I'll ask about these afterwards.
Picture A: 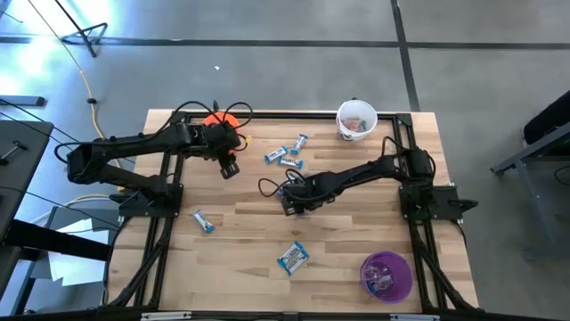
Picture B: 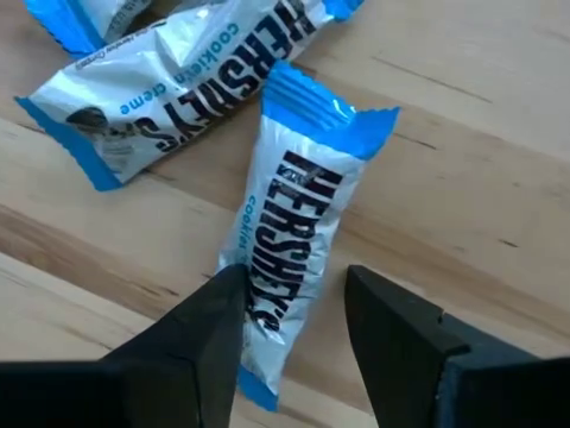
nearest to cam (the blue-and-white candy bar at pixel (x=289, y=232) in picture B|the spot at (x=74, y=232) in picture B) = the blue-and-white candy bar at pixel (x=289, y=232) in picture B
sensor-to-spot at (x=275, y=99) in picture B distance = 8.3 centimeters
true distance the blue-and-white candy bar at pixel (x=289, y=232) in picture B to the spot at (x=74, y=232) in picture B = 6.6 centimeters
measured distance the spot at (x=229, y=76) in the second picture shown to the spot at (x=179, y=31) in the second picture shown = 1.3 centimeters
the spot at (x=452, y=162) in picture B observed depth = 9.5 centimeters
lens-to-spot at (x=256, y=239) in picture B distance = 9.2 centimeters
